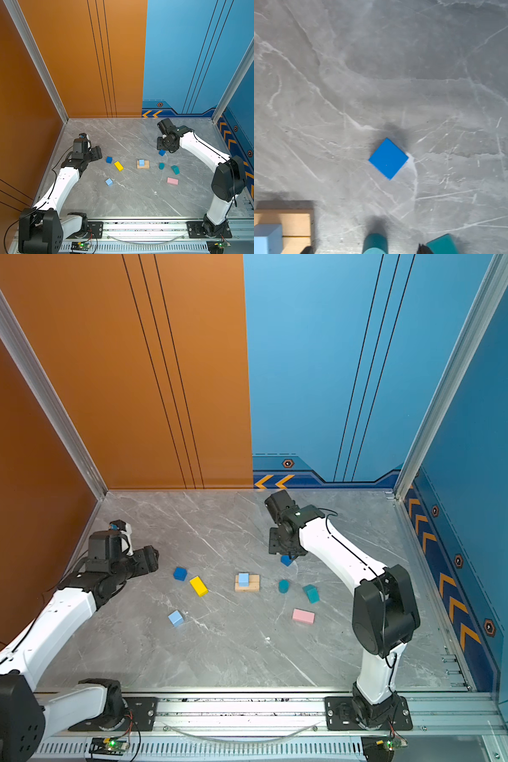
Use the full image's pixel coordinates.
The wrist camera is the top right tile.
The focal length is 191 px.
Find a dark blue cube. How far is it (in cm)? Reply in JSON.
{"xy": [388, 158], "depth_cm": 19.2}
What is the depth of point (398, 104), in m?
0.22
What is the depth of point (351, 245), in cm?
22.9
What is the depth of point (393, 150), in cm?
19.1
